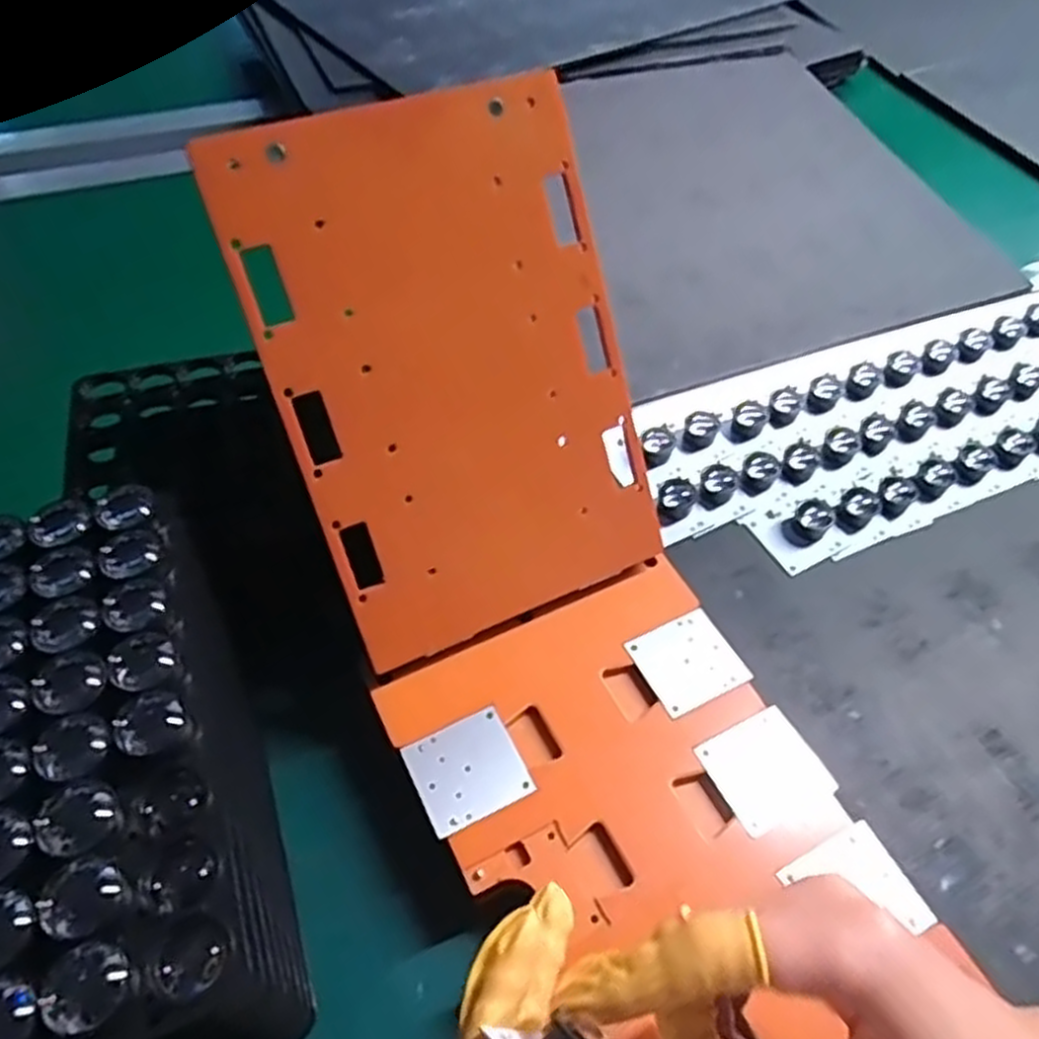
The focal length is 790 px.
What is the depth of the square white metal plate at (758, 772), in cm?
35.8
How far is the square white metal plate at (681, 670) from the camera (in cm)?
39.4
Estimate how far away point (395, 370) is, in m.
0.353
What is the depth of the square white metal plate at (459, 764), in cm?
35.3
